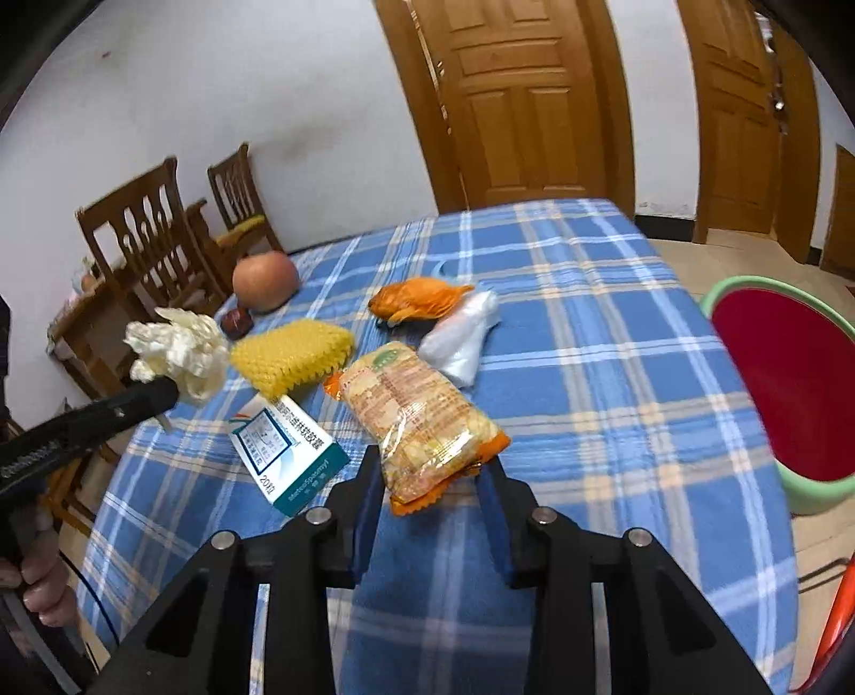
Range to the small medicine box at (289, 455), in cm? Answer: About 16.2 cm.
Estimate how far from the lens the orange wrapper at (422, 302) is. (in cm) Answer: About 20.4 cm.
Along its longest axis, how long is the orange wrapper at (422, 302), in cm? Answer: About 6.9 cm.
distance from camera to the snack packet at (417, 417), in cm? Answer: About 11.5 cm.
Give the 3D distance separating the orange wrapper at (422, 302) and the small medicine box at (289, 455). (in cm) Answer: About 12.1 cm.
